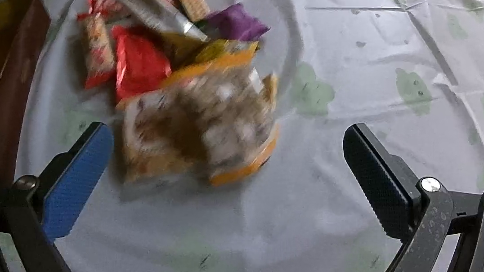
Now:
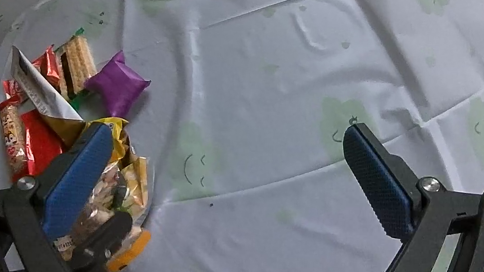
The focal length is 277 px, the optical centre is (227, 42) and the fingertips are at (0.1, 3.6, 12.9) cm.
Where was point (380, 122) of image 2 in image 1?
[431, 88]
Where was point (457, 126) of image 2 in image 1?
[476, 102]
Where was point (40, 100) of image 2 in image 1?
[150, 15]
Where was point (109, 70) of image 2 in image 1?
[235, 11]
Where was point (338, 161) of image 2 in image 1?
[410, 105]
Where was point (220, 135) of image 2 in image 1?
[329, 76]
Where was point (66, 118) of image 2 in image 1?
[187, 34]
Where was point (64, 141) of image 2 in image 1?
[176, 53]
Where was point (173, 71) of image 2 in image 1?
[285, 30]
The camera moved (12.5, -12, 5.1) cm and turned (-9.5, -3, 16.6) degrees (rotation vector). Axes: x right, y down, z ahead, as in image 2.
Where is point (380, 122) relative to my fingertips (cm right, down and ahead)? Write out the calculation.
In image 1: (431, 88)
Lens distortion: too large to triangulate
Depth: about 18.3 cm
Right of the camera: about 11.8 cm
Down from the camera: about 6.2 cm
From the fingertips = (right, down, depth) - fingertips = (11.8, 6.2, 18.3) - (0.1, 3.6, 12.9) = (11.7, 2.6, 5.4) cm
Would the fingertips close on that exact spot? no
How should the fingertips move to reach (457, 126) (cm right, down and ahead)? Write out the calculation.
In image 1: (476, 102)
Lens distortion: too large to triangulate
Depth: about 15.5 cm
Right of the camera: about 18.3 cm
Down from the camera: about 6.7 cm
From the fingertips = (right, down, depth) - fingertips = (18.3, 6.7, 15.5) - (0.1, 3.6, 12.9) = (18.2, 3.1, 2.6) cm
Would the fingertips close on that exact spot? no
